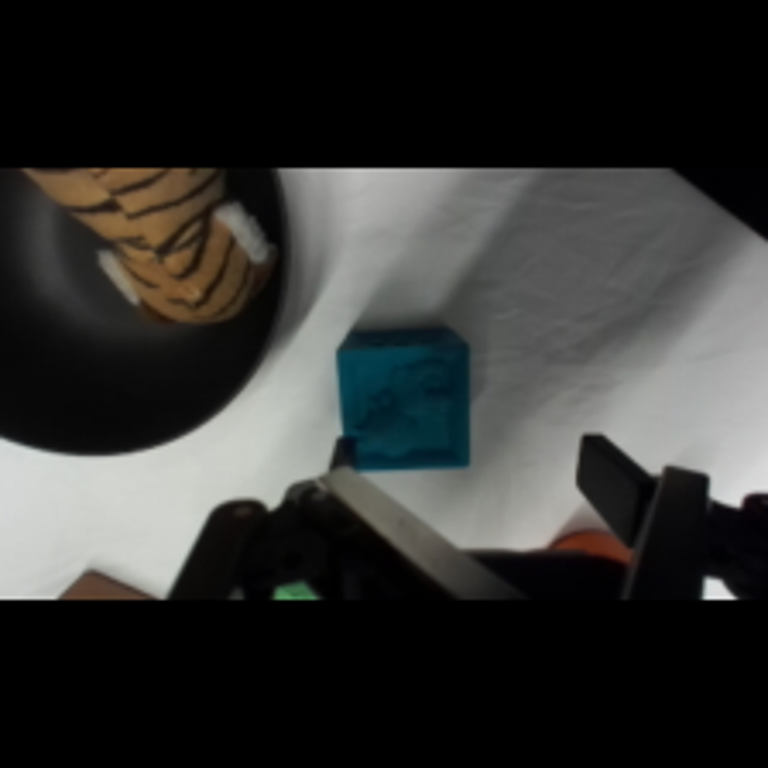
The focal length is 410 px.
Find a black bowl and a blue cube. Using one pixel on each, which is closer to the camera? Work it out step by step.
Black bowl: at (80, 372), depth ≈ 20.6 cm
Blue cube: at (402, 392), depth ≈ 17.8 cm
Comparison: 17.8 < 20.6
Closer: blue cube
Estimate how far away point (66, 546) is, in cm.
25.4
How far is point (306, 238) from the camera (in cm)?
21.0
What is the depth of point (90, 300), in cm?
21.6
